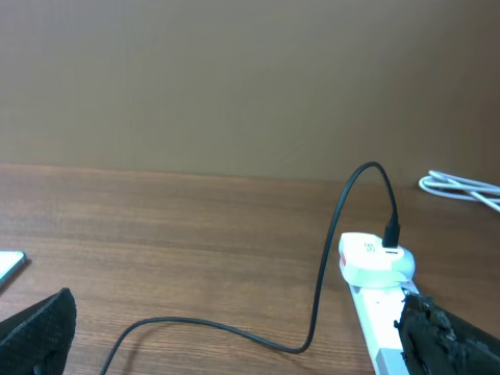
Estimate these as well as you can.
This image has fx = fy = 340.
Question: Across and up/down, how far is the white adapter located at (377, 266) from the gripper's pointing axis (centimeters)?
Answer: right by 13.6 cm, down by 13.8 cm

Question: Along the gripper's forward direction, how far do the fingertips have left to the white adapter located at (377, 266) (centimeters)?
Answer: 19.9 cm

